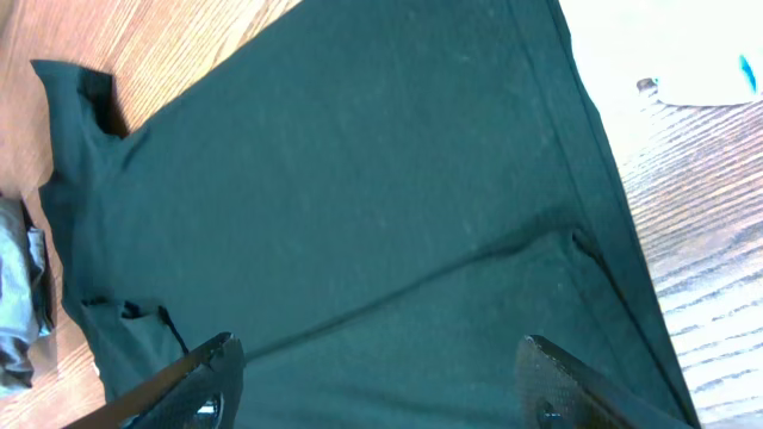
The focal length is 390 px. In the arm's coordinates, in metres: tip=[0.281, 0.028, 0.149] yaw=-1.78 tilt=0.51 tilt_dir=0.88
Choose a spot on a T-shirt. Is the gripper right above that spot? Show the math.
T-shirt: at (359, 209)
Spot straight below the gripper: (496, 223)
Offset right in the picture ≈ -0.097 m
Offset up in the picture ≈ 0.000 m
Picture right, in the arm's axes = (cos(yaw), sin(yaw)) = (cos(-1.78), sin(-1.78)) = (-0.208, -0.978)
Picture up, in the arm's axes = (-sin(yaw), cos(yaw)) = (0.978, -0.208)
Move = offset right × picture right + offset up × picture up = -0.097 × (-0.208, -0.978) + 0.000 × (0.978, -0.208) = (0.020, 0.095) m
Target = tip + move = (0.281, 0.028) + (0.020, 0.095) = (0.301, 0.123) m
Length of the move = √(0.020² + 0.095²) = 0.097 m
Lined up (within 0.02 m)? 0.097 ≥ 0.02, so no
